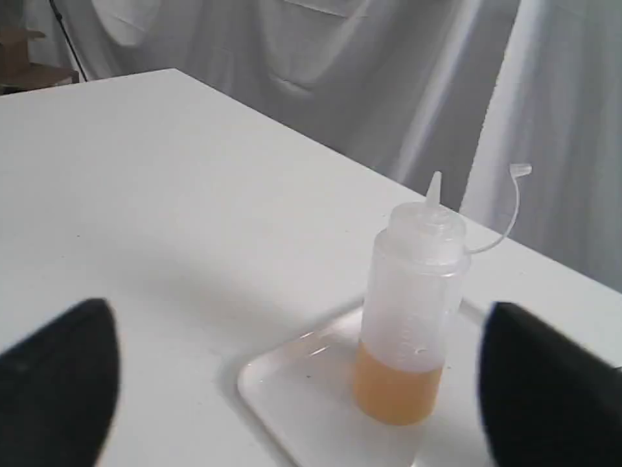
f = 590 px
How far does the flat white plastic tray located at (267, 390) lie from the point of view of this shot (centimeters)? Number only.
50.3
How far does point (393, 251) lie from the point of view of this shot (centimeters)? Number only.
41.8
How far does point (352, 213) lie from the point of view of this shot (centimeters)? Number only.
76.5
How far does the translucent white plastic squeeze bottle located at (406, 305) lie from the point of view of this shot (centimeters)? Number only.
42.3
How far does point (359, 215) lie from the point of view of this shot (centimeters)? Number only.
76.4
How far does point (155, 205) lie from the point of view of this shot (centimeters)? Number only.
73.0
